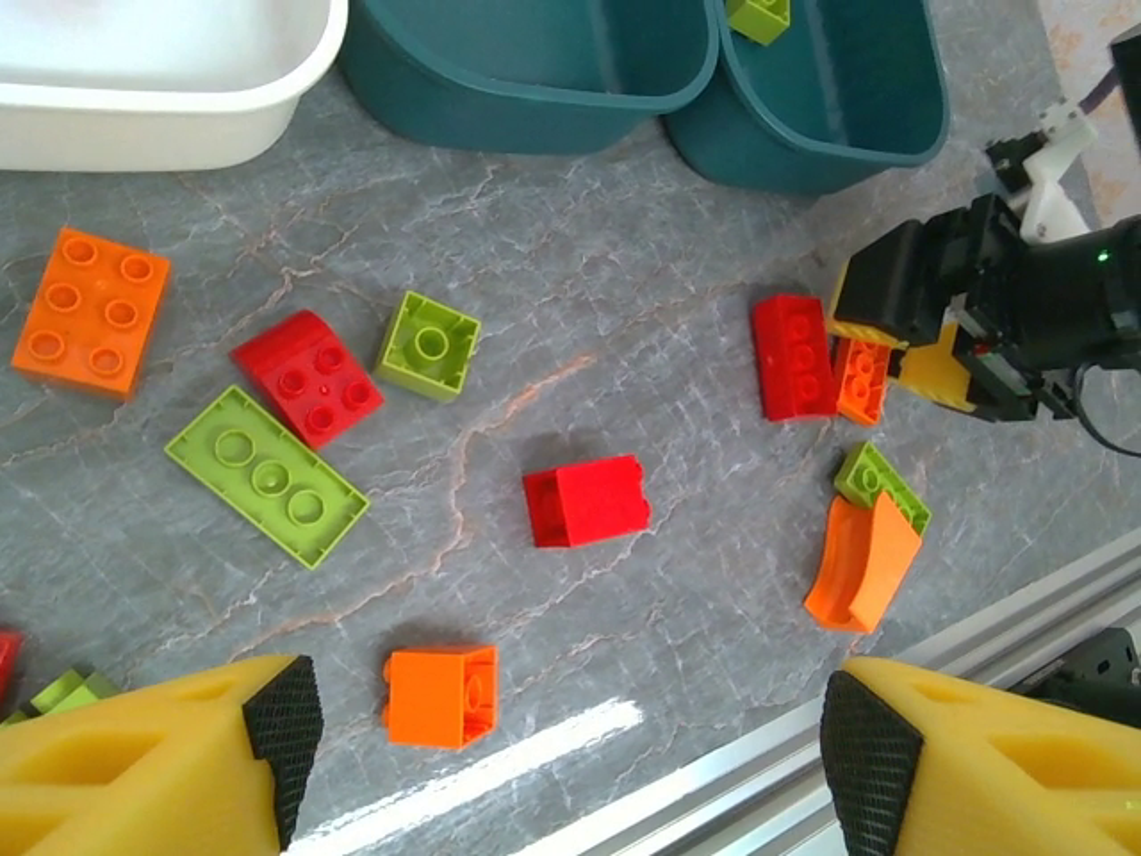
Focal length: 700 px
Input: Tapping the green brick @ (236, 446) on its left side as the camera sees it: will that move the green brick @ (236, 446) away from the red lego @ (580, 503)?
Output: no
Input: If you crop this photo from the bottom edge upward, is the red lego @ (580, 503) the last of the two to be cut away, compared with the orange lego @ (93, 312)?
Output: no
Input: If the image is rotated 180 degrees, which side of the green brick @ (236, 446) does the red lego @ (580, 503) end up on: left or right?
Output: left
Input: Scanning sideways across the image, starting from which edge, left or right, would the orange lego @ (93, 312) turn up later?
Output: right
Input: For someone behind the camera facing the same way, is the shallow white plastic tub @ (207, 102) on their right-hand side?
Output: no
